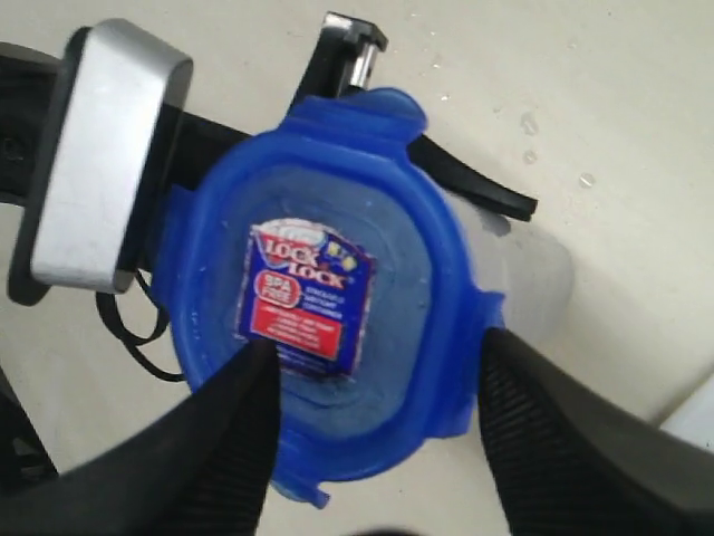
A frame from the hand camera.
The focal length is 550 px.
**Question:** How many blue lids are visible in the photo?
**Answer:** One blue lid.

**Question:** The surface at [51, 200] and the sticker located at [305, 300]: distance in millimeters?
**Answer:** Approximately 73 millimetres.

**Question:** Give the 3D distance separating the surface at [532, 497] and the surface at [30, 382]. Give it in millimeters.
**Answer:** Straight line: 445 millimetres.

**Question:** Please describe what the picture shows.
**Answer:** The picture shows a clear plastic container with a blue, labelled lid lying on a pale, wet surface beside black and silver items, with dark gripper fingers at the lower edge.

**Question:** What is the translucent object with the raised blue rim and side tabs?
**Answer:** It is the lid of a plastic food storage container.

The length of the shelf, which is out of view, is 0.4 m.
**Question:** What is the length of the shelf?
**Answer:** The length of the shelf is 0.4 m.

